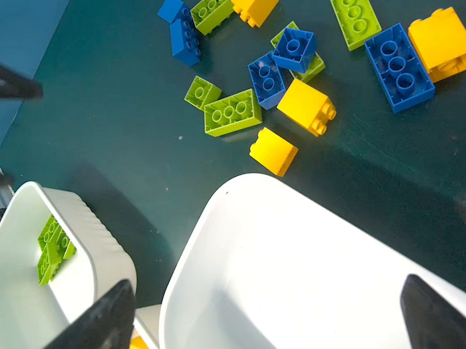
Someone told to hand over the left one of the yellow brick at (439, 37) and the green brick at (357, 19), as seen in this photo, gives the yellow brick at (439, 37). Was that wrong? Yes.
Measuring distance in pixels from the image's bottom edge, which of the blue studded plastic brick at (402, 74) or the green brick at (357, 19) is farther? The green brick.
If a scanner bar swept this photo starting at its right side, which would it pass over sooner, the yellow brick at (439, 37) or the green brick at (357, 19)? The yellow brick.
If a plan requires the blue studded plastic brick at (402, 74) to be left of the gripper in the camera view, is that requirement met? No.
